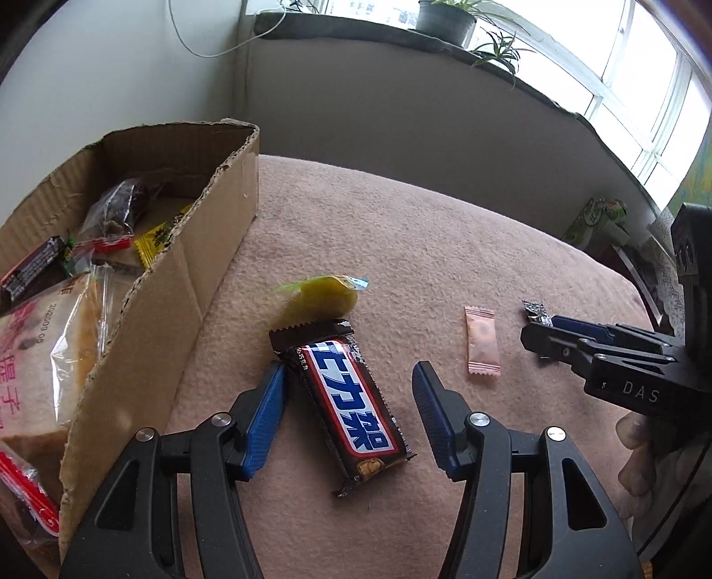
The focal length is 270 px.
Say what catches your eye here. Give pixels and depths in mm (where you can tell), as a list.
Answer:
- bagged bread slice (40, 348)
- brown chocolate bar (351, 401): 100 mm
- green carton (596, 222)
- cardboard box (200, 249): 98 mm

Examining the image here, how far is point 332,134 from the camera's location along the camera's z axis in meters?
0.57

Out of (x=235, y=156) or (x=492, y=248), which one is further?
(x=492, y=248)

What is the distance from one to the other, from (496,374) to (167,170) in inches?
10.32

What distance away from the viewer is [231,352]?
0.12 metres

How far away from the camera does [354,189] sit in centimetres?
21.8

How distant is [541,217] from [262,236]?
0.88 m

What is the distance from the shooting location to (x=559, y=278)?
220mm

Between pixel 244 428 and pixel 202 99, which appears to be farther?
pixel 202 99

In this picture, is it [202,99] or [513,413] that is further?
[202,99]

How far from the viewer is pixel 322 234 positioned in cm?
17.8

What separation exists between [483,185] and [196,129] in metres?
0.72

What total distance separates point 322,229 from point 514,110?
643 millimetres

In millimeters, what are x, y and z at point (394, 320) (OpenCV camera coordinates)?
(24, 13, 149)

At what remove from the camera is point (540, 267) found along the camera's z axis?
220mm

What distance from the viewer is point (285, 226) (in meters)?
0.18

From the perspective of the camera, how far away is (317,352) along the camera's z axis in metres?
0.11

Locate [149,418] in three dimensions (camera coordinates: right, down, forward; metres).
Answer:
(-0.072, 0.044, 0.071)
